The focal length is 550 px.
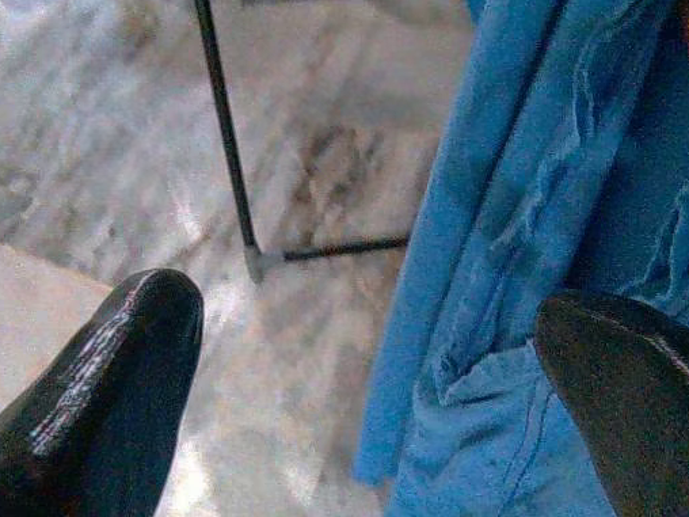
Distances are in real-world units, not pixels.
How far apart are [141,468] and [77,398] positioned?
0.052 ft

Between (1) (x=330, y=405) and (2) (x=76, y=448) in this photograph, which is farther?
(1) (x=330, y=405)

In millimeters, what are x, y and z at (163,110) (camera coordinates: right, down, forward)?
(-305, -248, 934)

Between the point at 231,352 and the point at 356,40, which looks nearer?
the point at 231,352

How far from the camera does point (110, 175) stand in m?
0.870

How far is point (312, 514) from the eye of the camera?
24.53 inches

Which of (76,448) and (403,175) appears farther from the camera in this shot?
(403,175)

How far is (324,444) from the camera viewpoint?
2.174 ft

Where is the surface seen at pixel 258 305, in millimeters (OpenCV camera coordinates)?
(-118, 66, 754)

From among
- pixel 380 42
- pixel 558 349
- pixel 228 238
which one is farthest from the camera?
pixel 380 42

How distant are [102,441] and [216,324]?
69.8cm

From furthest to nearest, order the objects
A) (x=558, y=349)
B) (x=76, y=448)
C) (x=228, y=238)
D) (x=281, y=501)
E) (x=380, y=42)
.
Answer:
(x=380, y=42) > (x=228, y=238) > (x=281, y=501) > (x=558, y=349) > (x=76, y=448)

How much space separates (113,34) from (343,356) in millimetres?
762

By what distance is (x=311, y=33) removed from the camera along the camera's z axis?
1.017 metres

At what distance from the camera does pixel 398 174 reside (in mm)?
858

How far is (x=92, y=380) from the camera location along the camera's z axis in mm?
64

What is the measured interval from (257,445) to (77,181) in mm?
510

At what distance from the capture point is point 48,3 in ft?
3.544

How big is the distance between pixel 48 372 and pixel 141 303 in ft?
0.056

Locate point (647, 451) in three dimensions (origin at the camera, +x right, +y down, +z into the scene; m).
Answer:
(0.040, 0.025, 0.071)

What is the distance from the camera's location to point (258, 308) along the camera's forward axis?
0.751m

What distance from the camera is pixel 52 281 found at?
0.778m

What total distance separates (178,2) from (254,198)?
506 mm
